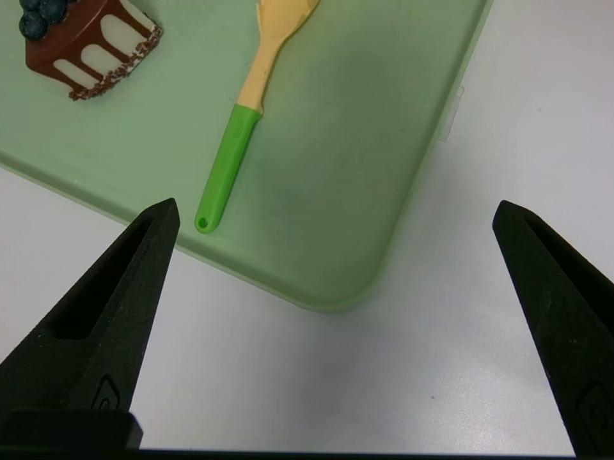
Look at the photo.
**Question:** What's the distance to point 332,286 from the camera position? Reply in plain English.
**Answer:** Maybe 232 mm.

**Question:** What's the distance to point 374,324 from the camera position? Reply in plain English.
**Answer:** Maybe 226 mm.

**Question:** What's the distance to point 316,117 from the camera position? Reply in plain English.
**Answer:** Maybe 239 mm.

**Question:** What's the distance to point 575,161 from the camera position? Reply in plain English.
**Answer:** Maybe 207 mm.

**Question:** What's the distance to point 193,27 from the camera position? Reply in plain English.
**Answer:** Maybe 261 mm.

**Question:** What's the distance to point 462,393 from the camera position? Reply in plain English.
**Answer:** Maybe 214 mm.

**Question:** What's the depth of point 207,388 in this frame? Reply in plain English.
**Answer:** I'd say 248 mm.

